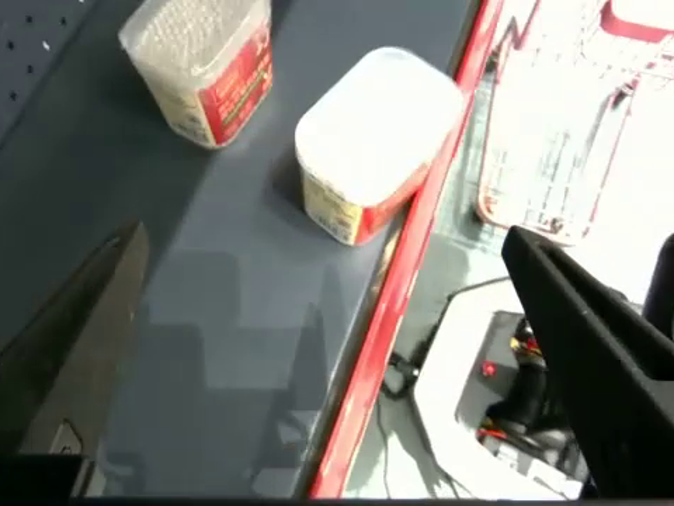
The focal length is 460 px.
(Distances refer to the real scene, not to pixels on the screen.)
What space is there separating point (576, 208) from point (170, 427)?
1249 mm

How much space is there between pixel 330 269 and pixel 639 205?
51.01 inches

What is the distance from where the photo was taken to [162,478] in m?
0.242

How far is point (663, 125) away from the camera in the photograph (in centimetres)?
138.8

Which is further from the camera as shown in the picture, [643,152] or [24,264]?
[643,152]

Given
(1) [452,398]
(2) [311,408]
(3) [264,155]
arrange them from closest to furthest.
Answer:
(2) [311,408] < (3) [264,155] < (1) [452,398]

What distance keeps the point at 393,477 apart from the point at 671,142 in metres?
1.192

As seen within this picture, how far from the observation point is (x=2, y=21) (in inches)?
9.91

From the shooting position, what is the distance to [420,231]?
0.320 m

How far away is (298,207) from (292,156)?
3.9 centimetres

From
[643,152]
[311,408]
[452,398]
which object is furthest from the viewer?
[643,152]

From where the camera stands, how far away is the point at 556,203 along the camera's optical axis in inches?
49.57

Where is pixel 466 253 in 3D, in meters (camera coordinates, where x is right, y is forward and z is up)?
(0.322, 1.189, -0.002)

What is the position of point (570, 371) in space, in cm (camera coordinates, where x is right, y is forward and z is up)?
(5.0, 10.4, -2.6)

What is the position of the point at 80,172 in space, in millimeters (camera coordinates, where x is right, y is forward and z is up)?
(-179, 306, 57)

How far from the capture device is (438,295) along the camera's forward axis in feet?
3.716

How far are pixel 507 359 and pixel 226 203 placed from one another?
0.858 meters

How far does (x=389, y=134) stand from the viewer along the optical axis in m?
0.247

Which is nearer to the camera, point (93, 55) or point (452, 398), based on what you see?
point (93, 55)

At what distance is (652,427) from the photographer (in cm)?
8.1

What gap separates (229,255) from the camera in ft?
0.961

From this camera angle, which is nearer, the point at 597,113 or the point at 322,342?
the point at 322,342

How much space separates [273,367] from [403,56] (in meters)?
0.192
